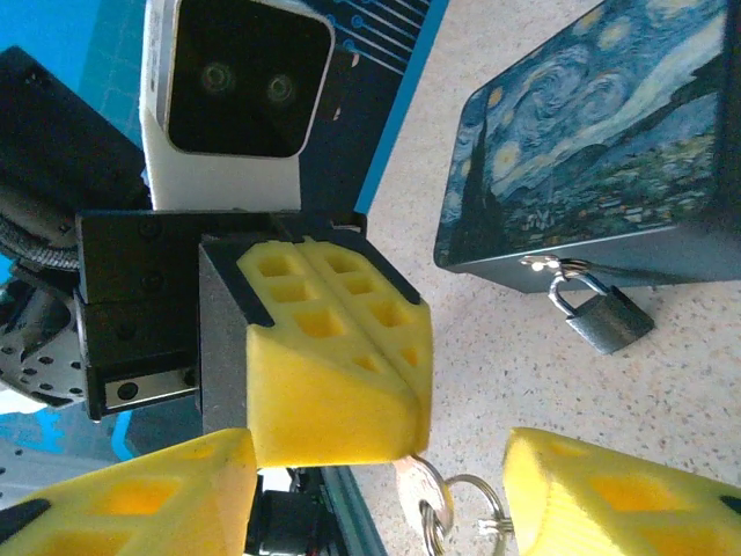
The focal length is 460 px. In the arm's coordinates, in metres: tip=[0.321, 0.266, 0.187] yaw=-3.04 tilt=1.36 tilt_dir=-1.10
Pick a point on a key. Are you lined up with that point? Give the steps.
Key: pixel (416, 484)
Where the gripper would land if lowered straight down: (378, 451)
Gap right in the picture ≈ -0.002 m
Gap up in the picture ≈ -0.005 m
Picture right, in the arm's axes = (cos(yaw), sin(yaw)) = (cos(-3.04), sin(-3.04)) = (-0.995, -0.101)
Picture up, in the arm's axes = (-sin(yaw), cos(yaw)) = (0.101, -0.995)
Move = gap right × picture right + gap up × picture up = -0.002 × (-0.995, -0.101) + (-0.005) × (0.101, -0.995) = (0.001, 0.005) m
Target = tip + move = (0.321, 0.266) + (0.001, 0.005) = (0.322, 0.271) m
Length of the move = √(0.001² + 0.005²) = 0.005 m
Lined up (within 0.02 m)? 0.005 < 0.02, so yes
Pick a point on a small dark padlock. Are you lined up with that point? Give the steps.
Small dark padlock: pixel (604, 316)
Where the gripper would land if lowered straight down: (378, 451)
Gap right in the picture ≈ -0.025 m, after correcting for the viewing angle (in raw pixels, the point is right of the landing spot)
Gap up in the picture ≈ 0.100 m
Picture right, in the arm's axes = (cos(yaw), sin(yaw)) = (cos(-3.04), sin(-3.04)) = (-0.995, -0.101)
Picture up, in the arm's axes = (-sin(yaw), cos(yaw)) = (0.101, -0.995)
Move = gap right × picture right + gap up × picture up = -0.025 × (-0.995, -0.101) + 0.100 × (0.101, -0.995) = (0.035, -0.097) m
Target = tip + move = (0.321, 0.266) + (0.035, -0.097) = (0.356, 0.169) m
Length of the move = √(0.035² + (-0.097)²) = 0.103 m
Lined up (within 0.02 m)? 0.103 ≥ 0.02, so no
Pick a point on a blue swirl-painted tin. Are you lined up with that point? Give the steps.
Blue swirl-painted tin: pixel (591, 152)
Where the gripper would land if lowered straight down: (378, 451)
Gap right in the picture ≈ 0.026 m
Gap up in the picture ≈ 0.140 m
Picture right, in the arm's axes = (cos(yaw), sin(yaw)) = (cos(-3.04), sin(-3.04)) = (-0.995, -0.101)
Picture up, in the arm's axes = (-sin(yaw), cos(yaw)) = (0.101, -0.995)
Move = gap right × picture right + gap up × picture up = 0.026 × (-0.995, -0.101) + 0.140 × (0.101, -0.995) = (-0.012, -0.142) m
Target = tip + move = (0.321, 0.266) + (-0.012, -0.142) = (0.309, 0.124) m
Length of the move = √((-0.012)² + (-0.142)²) = 0.143 m
Lined up (within 0.02 m)? 0.143 ≥ 0.02, so no
